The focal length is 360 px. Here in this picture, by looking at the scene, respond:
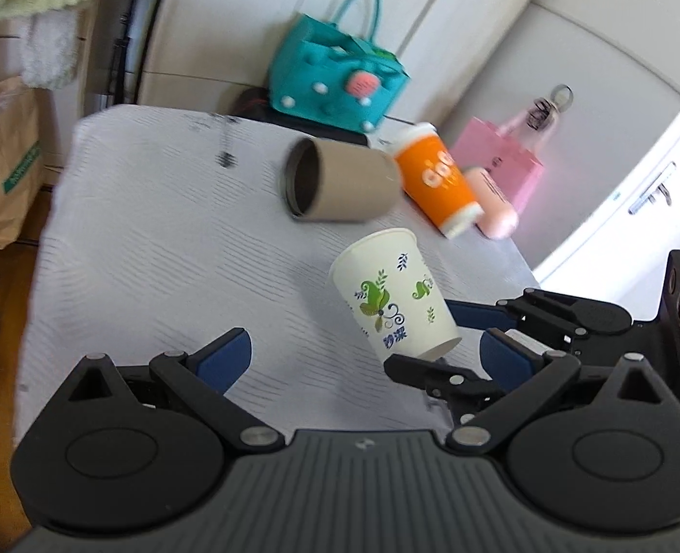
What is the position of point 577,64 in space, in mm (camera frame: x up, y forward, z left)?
(621, 766, -705)

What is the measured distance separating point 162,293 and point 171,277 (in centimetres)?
1.6

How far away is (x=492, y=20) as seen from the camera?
2.894ft

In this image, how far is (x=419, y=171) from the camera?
16.79 inches

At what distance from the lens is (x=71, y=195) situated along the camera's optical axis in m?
0.228

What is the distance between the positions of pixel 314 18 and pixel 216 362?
3.027 ft

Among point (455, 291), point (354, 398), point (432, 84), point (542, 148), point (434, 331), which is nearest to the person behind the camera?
point (434, 331)

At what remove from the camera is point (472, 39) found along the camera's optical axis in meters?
0.937

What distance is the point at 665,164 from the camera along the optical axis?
655 mm

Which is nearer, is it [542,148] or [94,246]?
[94,246]

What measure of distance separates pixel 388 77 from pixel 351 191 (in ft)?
1.940

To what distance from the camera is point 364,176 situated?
0.317 metres

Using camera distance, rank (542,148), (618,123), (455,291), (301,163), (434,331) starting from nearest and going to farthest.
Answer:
(434,331)
(301,163)
(455,291)
(618,123)
(542,148)

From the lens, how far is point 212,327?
0.236 metres

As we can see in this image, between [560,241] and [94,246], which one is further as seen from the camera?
[560,241]

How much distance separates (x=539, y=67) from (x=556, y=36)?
13.2 cm

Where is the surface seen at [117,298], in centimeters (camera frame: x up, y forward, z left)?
(-1.8, 21.1, 15.0)

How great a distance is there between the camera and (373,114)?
0.847 meters

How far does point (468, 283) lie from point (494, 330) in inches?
11.34

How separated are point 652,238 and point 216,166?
1437 millimetres

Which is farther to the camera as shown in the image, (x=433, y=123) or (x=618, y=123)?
(x=433, y=123)

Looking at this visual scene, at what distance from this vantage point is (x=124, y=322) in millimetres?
205

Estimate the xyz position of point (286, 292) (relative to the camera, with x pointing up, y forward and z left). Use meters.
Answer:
(-0.013, 0.283, 0.042)
